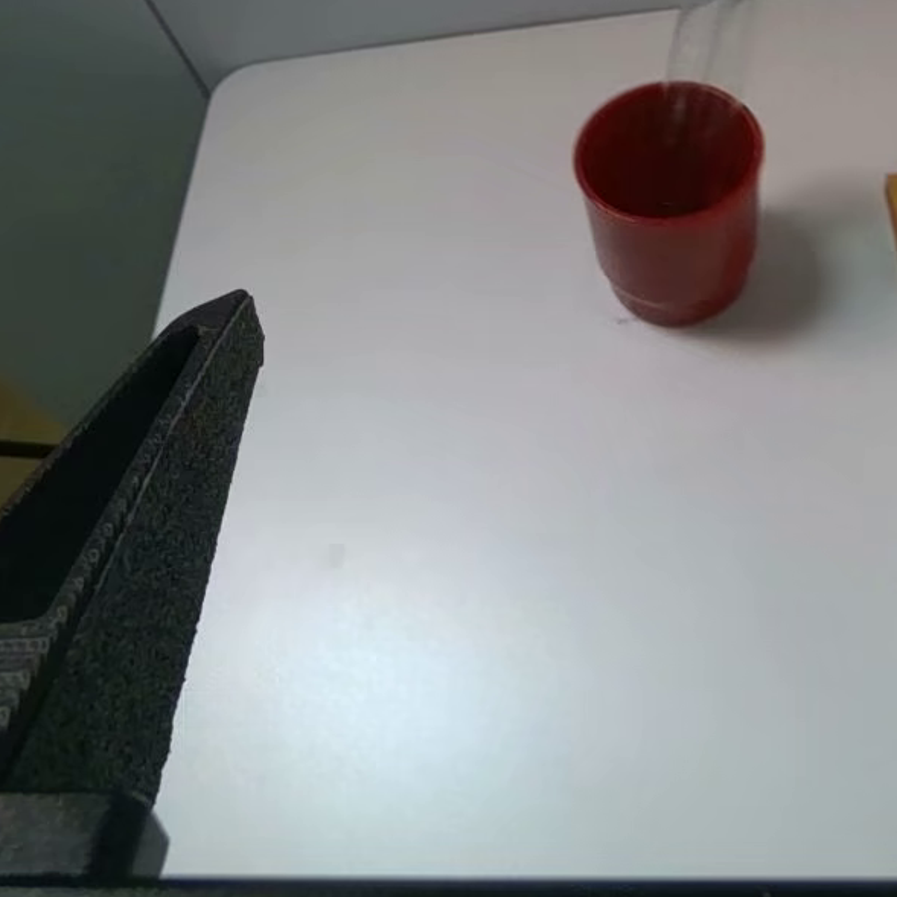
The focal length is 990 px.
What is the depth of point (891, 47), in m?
0.56
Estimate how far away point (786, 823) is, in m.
0.37
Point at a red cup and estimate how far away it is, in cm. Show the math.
Pixel: (669, 142)
Edge pixels: (669, 82), (669, 325)
Apparent size = 325 - 82 = 243 px
Actual size ≈ 11.2 cm
Distance = focal length · actual size / apparent size = 990 · 11.2 / 243 = 45.6 cm
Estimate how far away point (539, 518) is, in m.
0.45
